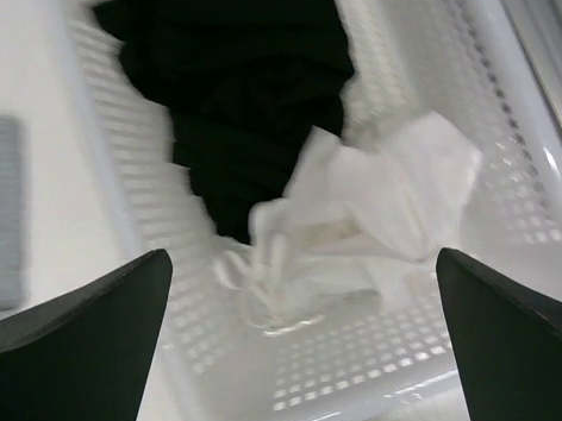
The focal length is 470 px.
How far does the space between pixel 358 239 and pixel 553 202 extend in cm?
11.8

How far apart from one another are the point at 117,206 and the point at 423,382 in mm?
212

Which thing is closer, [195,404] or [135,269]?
[135,269]

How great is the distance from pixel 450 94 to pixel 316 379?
22.1 cm

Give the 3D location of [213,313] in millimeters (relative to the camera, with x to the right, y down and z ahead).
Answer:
(-48, 73, 334)

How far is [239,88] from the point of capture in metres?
0.31

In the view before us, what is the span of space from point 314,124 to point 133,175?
13.0 centimetres

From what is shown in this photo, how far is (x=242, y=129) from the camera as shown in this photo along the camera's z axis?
31.4cm

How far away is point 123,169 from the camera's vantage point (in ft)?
0.99

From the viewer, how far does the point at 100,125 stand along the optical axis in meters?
0.30

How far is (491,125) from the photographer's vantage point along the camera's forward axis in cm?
30.0

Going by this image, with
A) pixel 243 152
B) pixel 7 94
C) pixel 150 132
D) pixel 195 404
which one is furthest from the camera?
pixel 7 94

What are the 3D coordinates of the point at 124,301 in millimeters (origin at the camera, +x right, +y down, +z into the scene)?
(-39, 22, 117)

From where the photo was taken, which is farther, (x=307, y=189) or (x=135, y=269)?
(x=307, y=189)

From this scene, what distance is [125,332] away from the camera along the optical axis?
118 mm

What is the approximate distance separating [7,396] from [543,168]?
0.28 meters

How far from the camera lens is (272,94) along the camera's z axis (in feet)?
1.01

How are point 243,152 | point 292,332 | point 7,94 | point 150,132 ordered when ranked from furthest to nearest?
1. point 7,94
2. point 292,332
3. point 150,132
4. point 243,152

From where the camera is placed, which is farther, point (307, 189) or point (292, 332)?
point (292, 332)

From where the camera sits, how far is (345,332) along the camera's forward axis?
0.35 m

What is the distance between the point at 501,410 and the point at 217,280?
0.27 m

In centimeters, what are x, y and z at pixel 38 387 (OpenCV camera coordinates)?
(-4.1, 3.0, 8.1)

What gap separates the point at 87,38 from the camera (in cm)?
31.7
